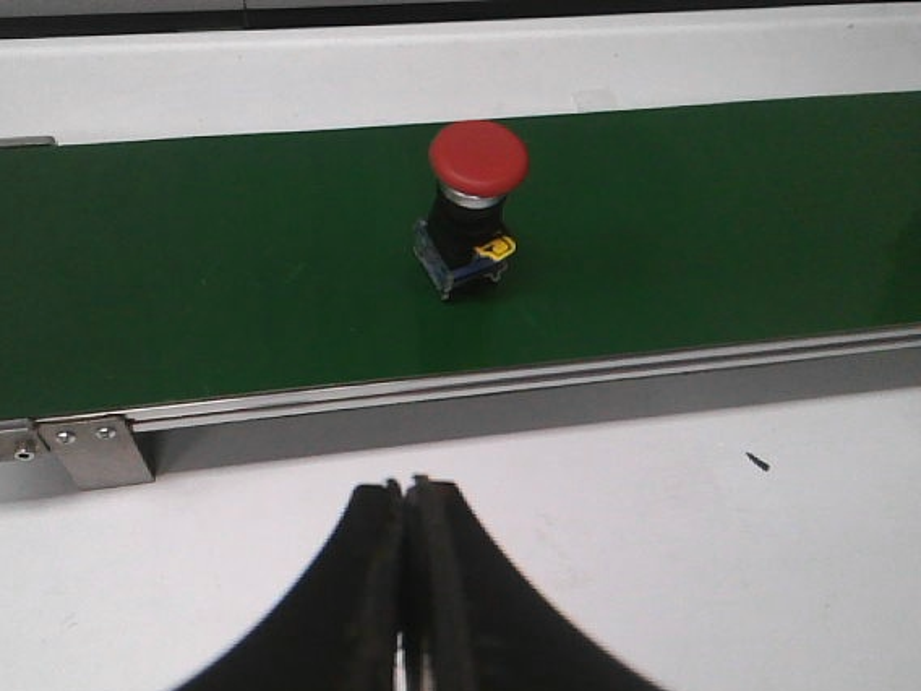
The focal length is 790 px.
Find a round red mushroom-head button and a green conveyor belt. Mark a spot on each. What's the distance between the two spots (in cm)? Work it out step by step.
Round red mushroom-head button: at (479, 158), depth ≈ 30.9 cm
Green conveyor belt: at (65, 279), depth ≈ 35.1 cm
Difference in the image plane ≈ 18.3 cm
Depth difference = 35.1 - 30.9 = 4.2 cm
Total distance = √(difference in the image plane² + depth difference²) = √(18.3² + 4.2²) = 18.8 cm
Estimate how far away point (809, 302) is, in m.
0.37
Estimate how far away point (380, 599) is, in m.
0.09
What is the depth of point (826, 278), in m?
0.38
